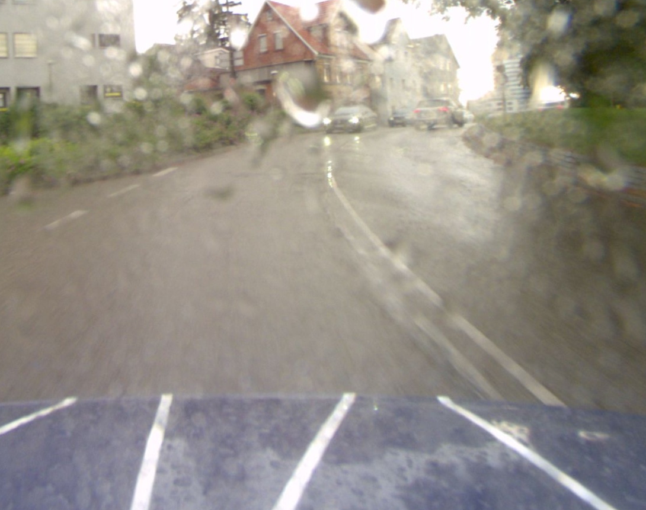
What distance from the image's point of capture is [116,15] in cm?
2519

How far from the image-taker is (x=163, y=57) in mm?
41152

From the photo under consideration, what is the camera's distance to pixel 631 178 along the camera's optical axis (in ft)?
33.6

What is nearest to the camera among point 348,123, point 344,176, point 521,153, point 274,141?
point 344,176

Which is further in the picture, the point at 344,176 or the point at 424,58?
the point at 424,58

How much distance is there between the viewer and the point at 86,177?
38.2ft

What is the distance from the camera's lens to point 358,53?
151ft

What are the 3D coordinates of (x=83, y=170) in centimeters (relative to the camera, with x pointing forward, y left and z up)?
(1174, 554, 178)

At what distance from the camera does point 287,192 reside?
1080 cm

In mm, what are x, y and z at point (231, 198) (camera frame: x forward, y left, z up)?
(10040, 1692, 970)

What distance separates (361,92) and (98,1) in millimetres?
26691

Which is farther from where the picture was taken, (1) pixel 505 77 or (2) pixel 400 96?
(2) pixel 400 96

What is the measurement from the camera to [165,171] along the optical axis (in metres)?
13.9

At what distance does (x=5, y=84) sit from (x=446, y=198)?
875 inches

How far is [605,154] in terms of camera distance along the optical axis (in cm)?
1204

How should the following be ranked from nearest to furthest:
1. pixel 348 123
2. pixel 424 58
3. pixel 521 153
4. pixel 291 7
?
1. pixel 521 153
2. pixel 348 123
3. pixel 291 7
4. pixel 424 58

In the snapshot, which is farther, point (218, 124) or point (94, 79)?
point (94, 79)

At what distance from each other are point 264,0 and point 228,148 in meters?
27.2

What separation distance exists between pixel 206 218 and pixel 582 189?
654cm

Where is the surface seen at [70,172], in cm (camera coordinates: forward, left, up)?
(1088, 543, 161)

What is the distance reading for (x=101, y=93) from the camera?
2551 centimetres

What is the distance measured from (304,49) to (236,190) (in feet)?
108

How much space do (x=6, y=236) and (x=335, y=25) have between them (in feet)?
132
